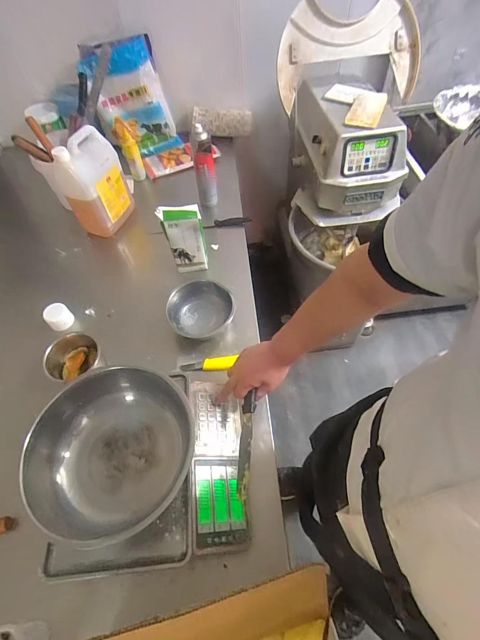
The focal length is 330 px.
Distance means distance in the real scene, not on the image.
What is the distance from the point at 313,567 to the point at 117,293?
93.8 cm

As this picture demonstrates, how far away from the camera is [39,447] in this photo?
0.54 meters

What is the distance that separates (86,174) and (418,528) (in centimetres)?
103.4

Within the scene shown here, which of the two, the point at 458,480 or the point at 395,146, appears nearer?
the point at 458,480

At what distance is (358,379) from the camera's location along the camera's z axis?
1.79 meters

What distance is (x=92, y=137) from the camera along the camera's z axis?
892 millimetres

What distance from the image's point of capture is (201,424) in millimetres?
709

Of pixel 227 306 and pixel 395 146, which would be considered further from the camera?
pixel 395 146

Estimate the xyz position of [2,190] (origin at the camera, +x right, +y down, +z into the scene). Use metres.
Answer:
(-1.221, -0.666, 1.709)

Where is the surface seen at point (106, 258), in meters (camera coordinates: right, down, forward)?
(-0.440, -0.202, 1.095)

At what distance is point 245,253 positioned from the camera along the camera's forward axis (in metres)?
1.15

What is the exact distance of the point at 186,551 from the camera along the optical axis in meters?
0.54

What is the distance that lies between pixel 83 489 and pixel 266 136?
4.847 feet

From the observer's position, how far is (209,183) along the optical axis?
113.7 cm

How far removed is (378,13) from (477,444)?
4.649ft

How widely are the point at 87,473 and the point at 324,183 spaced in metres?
1.05

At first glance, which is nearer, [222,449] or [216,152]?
[222,449]

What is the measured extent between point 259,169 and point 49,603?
5.544 feet

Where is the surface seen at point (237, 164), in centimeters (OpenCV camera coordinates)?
(-0.9, -72.0, 153.8)

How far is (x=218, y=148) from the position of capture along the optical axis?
4.544ft

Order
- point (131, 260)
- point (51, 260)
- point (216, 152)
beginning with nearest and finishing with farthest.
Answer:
1. point (51, 260)
2. point (131, 260)
3. point (216, 152)

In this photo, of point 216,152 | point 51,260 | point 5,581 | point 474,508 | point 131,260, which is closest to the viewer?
point 474,508

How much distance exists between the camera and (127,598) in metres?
0.64
